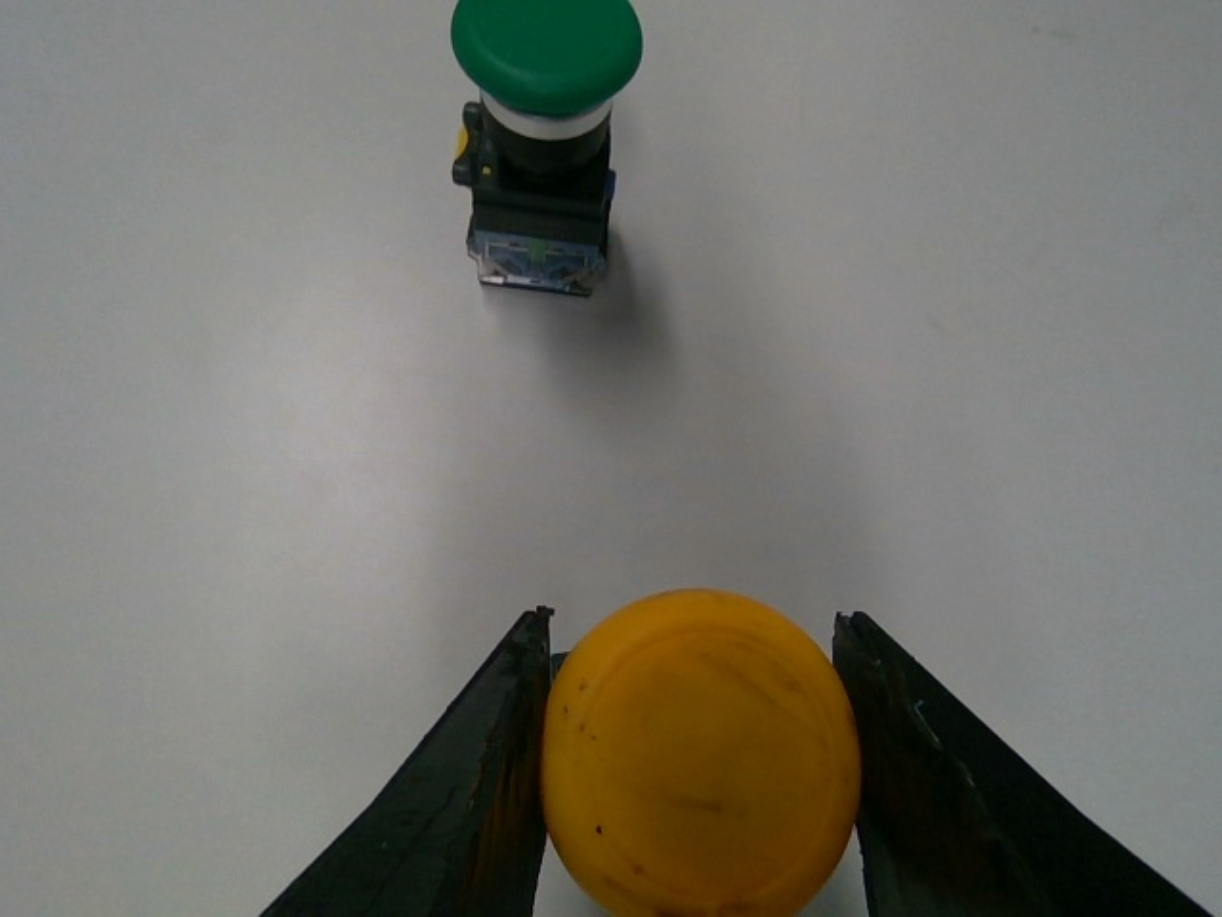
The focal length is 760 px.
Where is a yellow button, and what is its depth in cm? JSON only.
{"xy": [701, 759], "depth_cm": 8.1}
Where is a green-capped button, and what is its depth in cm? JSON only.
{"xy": [554, 58], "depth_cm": 14.0}
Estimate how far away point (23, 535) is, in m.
0.18
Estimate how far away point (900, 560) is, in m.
0.20
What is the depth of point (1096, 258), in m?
0.23
